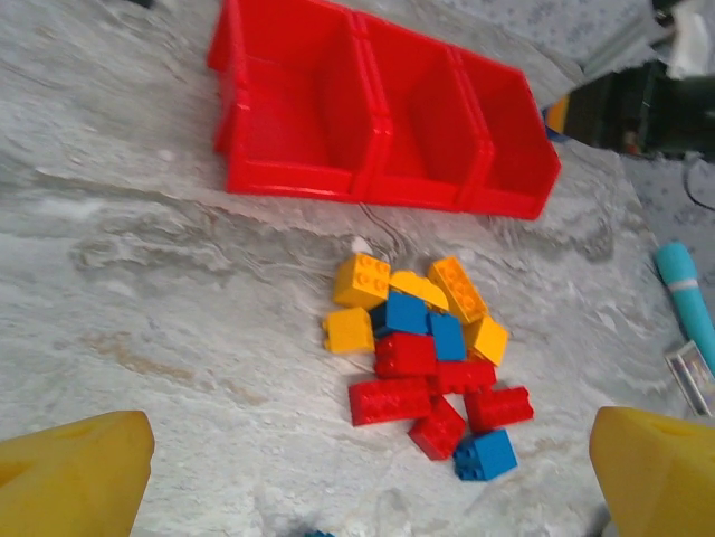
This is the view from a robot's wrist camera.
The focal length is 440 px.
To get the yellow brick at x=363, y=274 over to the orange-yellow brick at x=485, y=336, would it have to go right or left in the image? Right
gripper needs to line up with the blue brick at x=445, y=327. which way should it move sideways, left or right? Right
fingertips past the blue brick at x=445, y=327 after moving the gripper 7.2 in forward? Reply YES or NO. NO
